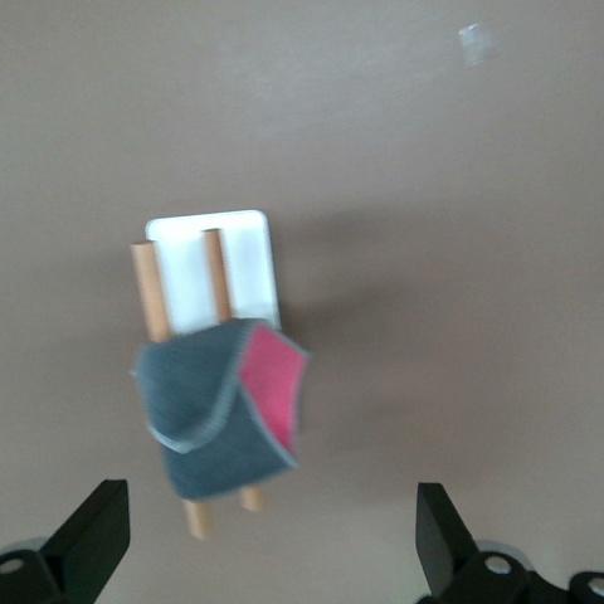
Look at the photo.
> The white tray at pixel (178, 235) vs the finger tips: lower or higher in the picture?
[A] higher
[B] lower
[A] higher
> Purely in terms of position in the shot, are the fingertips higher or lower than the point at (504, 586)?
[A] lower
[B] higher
[B] higher
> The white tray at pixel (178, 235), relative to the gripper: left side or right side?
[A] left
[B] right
[A] left
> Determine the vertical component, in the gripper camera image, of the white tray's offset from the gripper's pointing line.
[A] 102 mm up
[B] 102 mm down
[A] 102 mm up
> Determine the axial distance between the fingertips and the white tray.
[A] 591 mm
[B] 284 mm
[B] 284 mm
